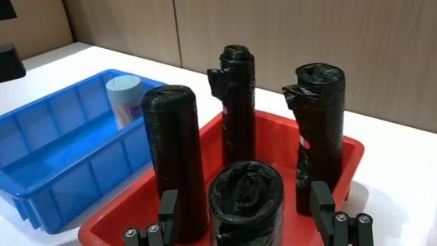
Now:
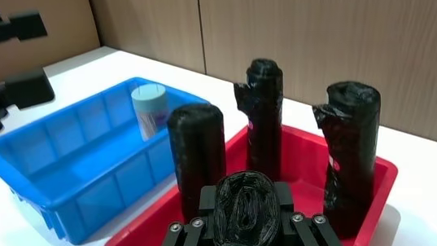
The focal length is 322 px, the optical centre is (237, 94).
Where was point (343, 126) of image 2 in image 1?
[311, 105]
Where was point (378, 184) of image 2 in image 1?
[346, 162]
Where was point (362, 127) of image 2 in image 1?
[329, 105]
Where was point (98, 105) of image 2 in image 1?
[72, 98]
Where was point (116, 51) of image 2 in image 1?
[90, 47]
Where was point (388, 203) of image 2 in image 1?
[355, 179]
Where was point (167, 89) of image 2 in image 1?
[142, 79]
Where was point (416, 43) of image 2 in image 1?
[381, 31]
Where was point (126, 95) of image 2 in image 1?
[101, 88]
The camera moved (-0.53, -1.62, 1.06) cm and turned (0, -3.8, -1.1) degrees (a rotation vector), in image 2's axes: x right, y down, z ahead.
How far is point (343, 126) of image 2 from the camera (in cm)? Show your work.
Same point in image 1: (311, 105)
Lens distortion: small
Corrected for the turn = (311, 105) rotated by (0, 3.8, 1.1) degrees = (334, 107)
Parallax in y = 107 - 126 = -19 px
Pixels from centre = 107 - 94 = 13 px
Depth = (focal length * move down - pixels from centre * move ahead) / parallax = (322 * (-1.62) - 13 * 1.06) / (-19) = (-521.64 - 13.78) / (-19) = -535.42 / (-19) = 28.2 cm
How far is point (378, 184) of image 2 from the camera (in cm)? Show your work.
Same point in image 1: (346, 162)
Lens distortion: small
Corrected for the turn = (346, 162) rotated by (0, 3.8, 1.1) degrees = (369, 166)
Parallax in y = 166 - 184 = -18 px
Pixels from centre = 166 - 94 = 72 px
Depth = (focal length * move down - pixels from centre * move ahead) / parallax = (322 * (-1.62) - 72 * 1.06) / (-18) = (-521.64 - 76.32) / (-18) = -597.96 / (-18) = 33.2 cm
